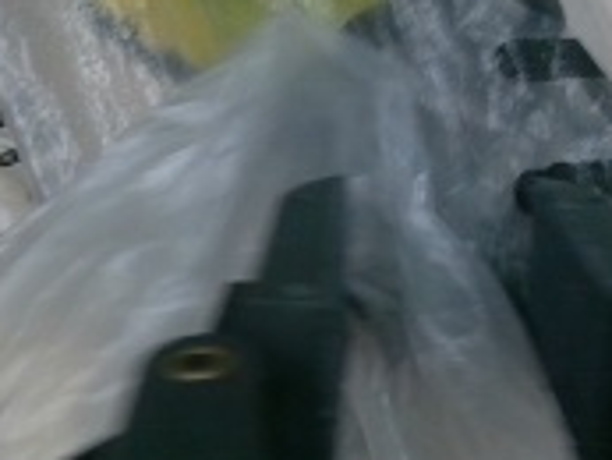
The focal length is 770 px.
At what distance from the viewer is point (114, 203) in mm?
161

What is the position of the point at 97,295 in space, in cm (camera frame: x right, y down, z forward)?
(-4.2, 1.3, 16.1)

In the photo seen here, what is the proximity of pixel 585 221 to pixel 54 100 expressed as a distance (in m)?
0.123

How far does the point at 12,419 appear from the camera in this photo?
0.158 meters

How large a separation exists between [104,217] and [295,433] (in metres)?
0.096

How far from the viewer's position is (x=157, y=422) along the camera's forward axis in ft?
0.206

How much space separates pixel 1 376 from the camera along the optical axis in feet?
0.532

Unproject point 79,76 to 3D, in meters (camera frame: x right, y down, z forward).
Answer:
(-0.049, -0.034, 0.170)

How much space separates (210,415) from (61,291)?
0.109 m

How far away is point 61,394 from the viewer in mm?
158

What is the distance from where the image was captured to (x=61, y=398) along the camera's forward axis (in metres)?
0.157

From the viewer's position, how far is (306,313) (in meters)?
0.076

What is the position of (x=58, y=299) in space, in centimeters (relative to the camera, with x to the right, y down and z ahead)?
(-5.0, 1.4, 16.4)

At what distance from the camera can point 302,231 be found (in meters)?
0.092

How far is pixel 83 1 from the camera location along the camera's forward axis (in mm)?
169

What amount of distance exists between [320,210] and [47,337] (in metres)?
0.089
